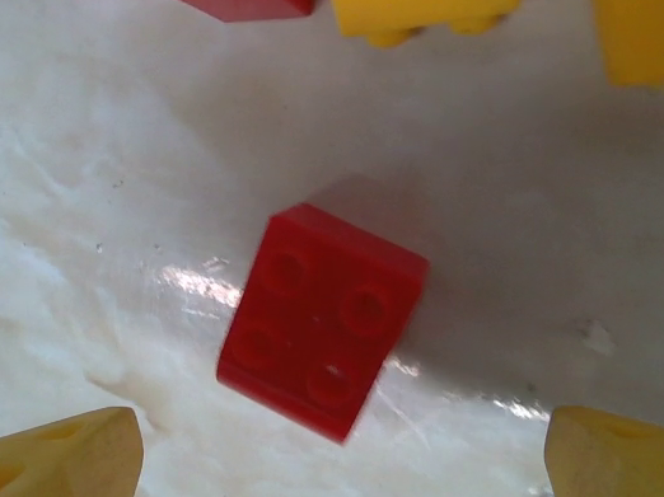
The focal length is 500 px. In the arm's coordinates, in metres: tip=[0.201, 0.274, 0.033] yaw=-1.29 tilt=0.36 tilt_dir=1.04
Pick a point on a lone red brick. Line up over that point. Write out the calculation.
Lone red brick: at (322, 301)
Where the gripper would land: (350, 417)
Gap right in the image ≈ -0.006 m
Gap up in the image ≈ 0.024 m
Image right, in the arm's axes = (cos(yaw), sin(yaw)) = (cos(-1.29), sin(-1.29)) = (0.277, -0.961)
Image up, in the arm's axes = (-sin(yaw), cos(yaw)) = (0.961, 0.277)
Move = gap right × image right + gap up × image up = -0.006 × (0.277, -0.961) + 0.024 × (0.961, 0.277) = (0.021, 0.012) m
Target = tip + move = (0.201, 0.274) + (0.021, 0.012) = (0.222, 0.286) m
Length of the move = √(0.021² + 0.012²) = 0.024 m
Lined up to begin with (within 0.02 m)? 0.024 ≥ 0.02, so no
